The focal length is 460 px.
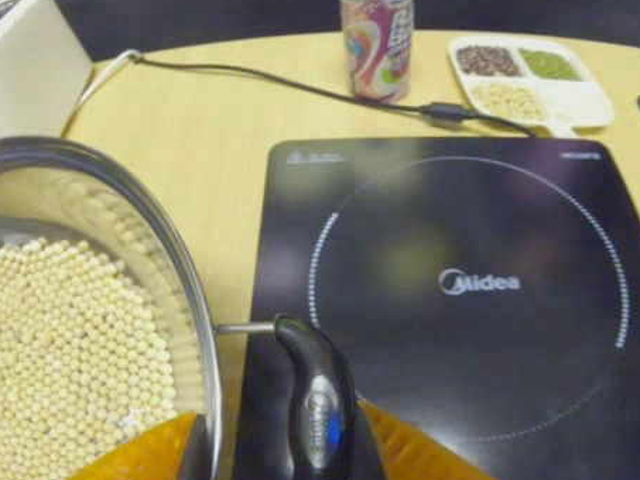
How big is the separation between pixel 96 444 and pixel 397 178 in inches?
10.59

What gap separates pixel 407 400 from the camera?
23.2cm

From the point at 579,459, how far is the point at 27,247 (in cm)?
34.8

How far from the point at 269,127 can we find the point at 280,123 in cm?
1.2

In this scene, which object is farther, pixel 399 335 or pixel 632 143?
pixel 632 143

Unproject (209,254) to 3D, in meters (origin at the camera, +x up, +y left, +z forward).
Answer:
(-0.012, 0.081, 0.326)

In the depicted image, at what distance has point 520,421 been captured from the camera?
0.716ft

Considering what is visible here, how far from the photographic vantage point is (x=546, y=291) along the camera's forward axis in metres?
0.264

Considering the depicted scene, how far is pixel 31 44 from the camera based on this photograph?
375 millimetres

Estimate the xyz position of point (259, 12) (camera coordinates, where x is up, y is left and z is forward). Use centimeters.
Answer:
(36.5, 7.7, 56.3)

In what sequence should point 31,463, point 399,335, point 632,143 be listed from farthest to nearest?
1. point 632,143
2. point 399,335
3. point 31,463

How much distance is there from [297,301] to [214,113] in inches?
10.11

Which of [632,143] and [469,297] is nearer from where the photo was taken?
[469,297]

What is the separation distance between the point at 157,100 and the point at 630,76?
57.5 cm

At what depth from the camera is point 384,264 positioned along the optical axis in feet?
0.925

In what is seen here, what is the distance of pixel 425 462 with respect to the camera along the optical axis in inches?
4.30

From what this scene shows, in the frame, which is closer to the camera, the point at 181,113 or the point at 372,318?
the point at 372,318

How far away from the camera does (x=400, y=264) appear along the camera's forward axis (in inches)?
11.07

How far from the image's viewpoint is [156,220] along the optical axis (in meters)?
0.161

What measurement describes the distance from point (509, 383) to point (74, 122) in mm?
511

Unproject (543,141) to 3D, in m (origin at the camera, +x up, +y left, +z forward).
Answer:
(0.090, -0.187, 0.337)

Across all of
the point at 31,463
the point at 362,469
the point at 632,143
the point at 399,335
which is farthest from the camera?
the point at 632,143

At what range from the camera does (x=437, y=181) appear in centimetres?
31.8
